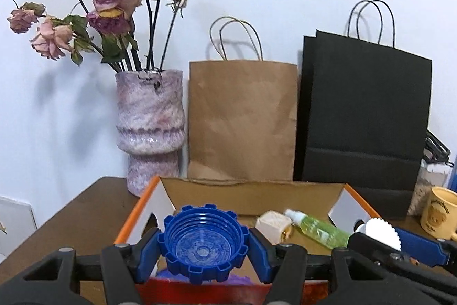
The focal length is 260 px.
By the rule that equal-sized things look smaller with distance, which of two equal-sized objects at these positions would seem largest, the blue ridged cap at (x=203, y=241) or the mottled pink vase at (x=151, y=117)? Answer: The blue ridged cap
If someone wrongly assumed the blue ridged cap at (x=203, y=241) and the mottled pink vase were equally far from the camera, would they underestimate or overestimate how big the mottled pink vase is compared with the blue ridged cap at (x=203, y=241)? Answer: Underestimate
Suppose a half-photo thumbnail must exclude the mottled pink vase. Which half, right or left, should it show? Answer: Right
